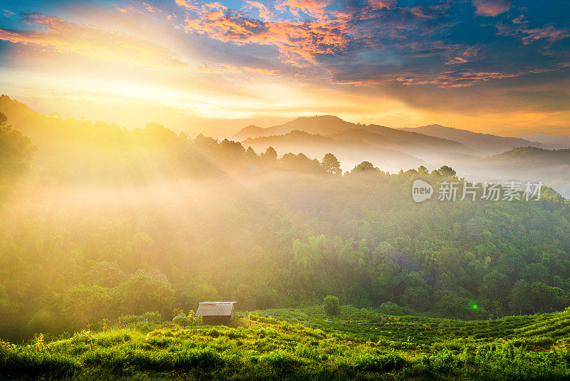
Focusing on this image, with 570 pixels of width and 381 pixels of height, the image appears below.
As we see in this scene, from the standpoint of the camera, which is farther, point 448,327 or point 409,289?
point 409,289

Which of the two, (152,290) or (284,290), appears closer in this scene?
(152,290)

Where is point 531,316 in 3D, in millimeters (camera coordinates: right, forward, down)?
(34617, 34469, 17633)

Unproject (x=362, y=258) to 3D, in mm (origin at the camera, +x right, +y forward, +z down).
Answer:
(18613, 59188, 16383)

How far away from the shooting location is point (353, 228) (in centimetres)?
7006

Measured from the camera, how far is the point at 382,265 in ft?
189

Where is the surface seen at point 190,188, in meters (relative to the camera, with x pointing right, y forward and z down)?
(-24.41, 63.56, -0.64)

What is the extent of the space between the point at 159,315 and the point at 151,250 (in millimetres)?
18518

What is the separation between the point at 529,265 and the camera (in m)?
59.9

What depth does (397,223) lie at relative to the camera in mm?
74250

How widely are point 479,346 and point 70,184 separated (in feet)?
181

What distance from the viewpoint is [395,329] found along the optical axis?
30.2 m

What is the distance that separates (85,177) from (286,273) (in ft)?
140

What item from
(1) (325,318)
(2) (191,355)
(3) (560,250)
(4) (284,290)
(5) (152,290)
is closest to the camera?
(2) (191,355)

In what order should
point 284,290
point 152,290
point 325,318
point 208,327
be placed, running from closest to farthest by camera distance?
point 208,327
point 152,290
point 325,318
point 284,290

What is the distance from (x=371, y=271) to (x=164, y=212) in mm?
48039

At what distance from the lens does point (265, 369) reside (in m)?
10.3

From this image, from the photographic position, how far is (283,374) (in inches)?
400

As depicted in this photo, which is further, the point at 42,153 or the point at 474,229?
the point at 474,229

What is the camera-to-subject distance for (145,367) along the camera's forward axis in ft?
33.3

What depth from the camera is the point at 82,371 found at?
30.5 feet

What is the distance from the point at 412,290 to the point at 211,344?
51524 millimetres

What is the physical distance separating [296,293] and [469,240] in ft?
169
